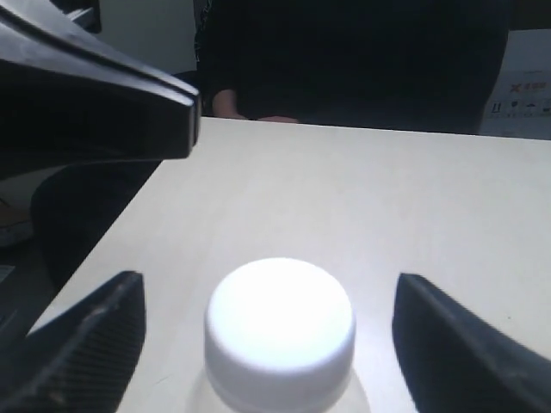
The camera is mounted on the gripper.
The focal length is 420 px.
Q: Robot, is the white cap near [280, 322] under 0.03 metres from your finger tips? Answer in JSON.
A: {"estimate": true}
